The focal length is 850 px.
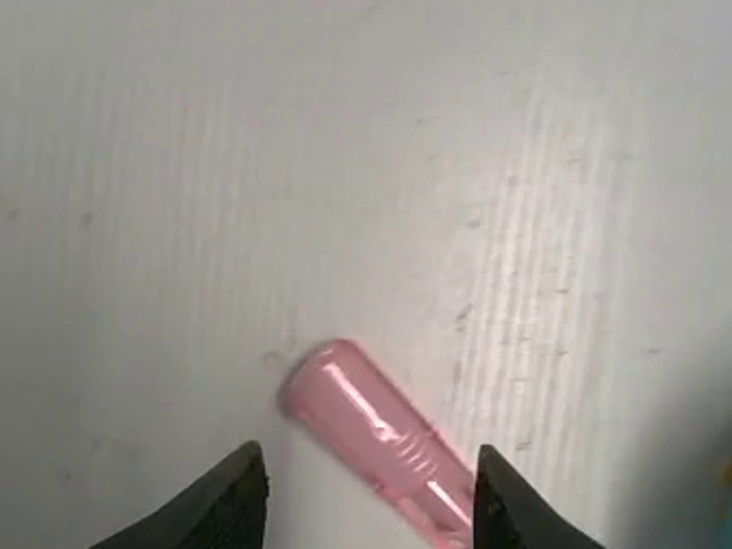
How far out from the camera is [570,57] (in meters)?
0.270

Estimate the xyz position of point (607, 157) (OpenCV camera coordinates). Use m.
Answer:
(0.076, -0.036, 0.269)

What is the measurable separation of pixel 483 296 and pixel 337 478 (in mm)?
71

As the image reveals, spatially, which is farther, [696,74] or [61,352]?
[696,74]

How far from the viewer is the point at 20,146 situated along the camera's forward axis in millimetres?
254

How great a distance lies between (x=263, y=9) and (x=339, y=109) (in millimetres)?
37

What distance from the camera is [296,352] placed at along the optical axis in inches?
10.07

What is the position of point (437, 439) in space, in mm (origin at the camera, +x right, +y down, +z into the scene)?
(22, 50, 254)

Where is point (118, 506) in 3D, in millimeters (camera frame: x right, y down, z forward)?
(-73, 69, 248)

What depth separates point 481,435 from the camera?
0.848 ft

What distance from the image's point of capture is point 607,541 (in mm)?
259

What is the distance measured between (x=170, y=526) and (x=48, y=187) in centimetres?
17.4

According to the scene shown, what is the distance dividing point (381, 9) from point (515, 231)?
78mm

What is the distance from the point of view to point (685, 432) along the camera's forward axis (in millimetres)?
264

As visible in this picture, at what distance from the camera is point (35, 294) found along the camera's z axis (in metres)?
0.251

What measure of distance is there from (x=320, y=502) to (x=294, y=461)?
0.015 metres

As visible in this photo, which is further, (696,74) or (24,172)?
(696,74)

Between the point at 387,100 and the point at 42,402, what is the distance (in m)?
0.136

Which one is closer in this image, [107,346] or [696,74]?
[107,346]

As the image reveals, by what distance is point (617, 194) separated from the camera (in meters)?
0.268

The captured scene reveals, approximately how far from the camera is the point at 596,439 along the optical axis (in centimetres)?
26.1
